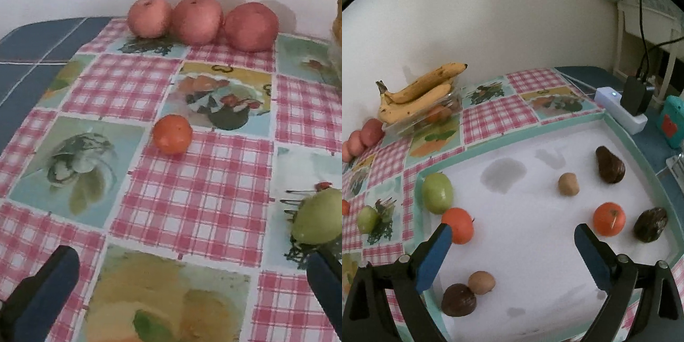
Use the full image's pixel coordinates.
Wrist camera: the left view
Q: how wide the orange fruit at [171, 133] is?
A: Somewhere near 3.7cm.
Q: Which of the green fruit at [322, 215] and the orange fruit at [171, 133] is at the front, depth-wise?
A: The green fruit, by the look of it.
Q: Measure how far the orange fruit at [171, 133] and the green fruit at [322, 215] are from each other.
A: Around 14.2cm, point to point.
